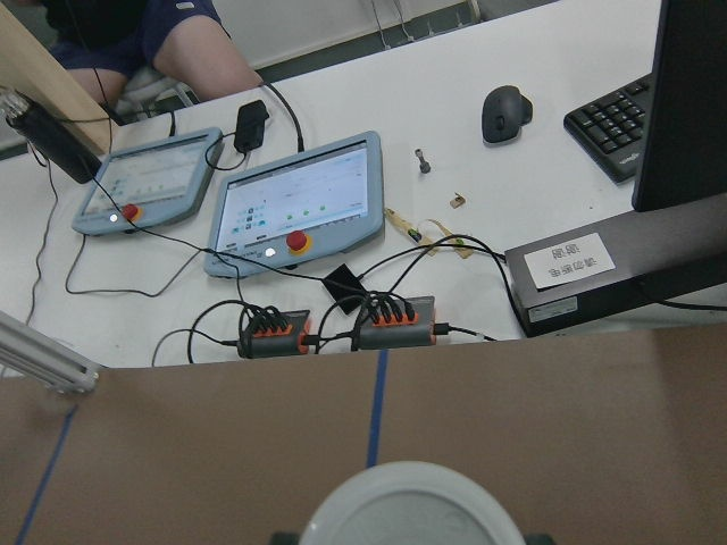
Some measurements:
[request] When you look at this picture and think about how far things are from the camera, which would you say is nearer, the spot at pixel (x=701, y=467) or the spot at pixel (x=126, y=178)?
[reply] spot at pixel (x=701, y=467)
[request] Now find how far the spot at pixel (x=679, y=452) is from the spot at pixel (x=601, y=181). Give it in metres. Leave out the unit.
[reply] 0.384
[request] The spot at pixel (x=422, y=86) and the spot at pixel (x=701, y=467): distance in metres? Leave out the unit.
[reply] 0.721
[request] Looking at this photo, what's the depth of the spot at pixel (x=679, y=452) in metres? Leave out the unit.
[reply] 0.398
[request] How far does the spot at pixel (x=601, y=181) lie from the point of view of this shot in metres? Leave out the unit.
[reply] 0.678
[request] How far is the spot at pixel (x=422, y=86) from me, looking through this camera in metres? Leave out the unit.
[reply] 0.917
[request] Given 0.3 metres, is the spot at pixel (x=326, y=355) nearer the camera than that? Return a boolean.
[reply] False
